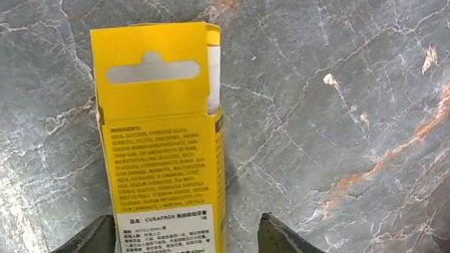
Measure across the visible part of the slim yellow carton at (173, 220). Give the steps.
Physical span ≈ 3.9 cm
Edges: (117, 223), (225, 219)
Apparent span = √((225 - 117)² + (223 - 219)²) = 108 px
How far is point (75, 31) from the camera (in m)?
0.145
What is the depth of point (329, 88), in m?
0.168
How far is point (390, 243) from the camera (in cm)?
19.7
